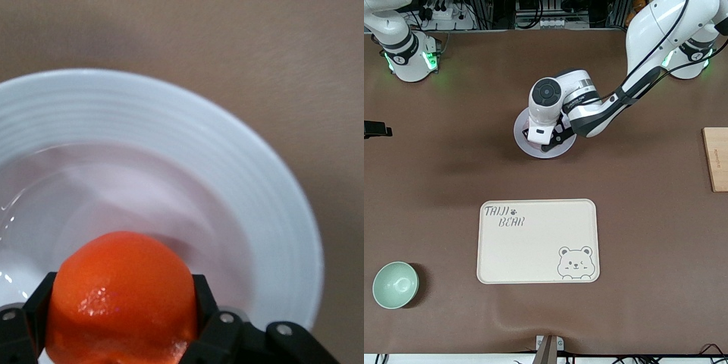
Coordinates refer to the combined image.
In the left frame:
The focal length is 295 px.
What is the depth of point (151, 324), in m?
0.111
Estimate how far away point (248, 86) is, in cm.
13.6
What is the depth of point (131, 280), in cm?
11.6
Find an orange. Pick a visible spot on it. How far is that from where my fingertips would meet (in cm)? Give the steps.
Where the fingertips would meet: pixel (126, 296), depth: about 16.4 cm
Orange: pixel (121, 298), depth: about 11.2 cm
Forward = object depth - fingertip depth = 11.2 - 16.4 = -5.2 cm
Right of the fingertips: about 0.1 cm
Down from the fingertips: about -1.9 cm
Straight-line distance = sqrt(forward^2 + right^2 + down^2) = sqrt((-5.2)^2 + 0.1^2 + (-1.9)^2) = 5.5 cm
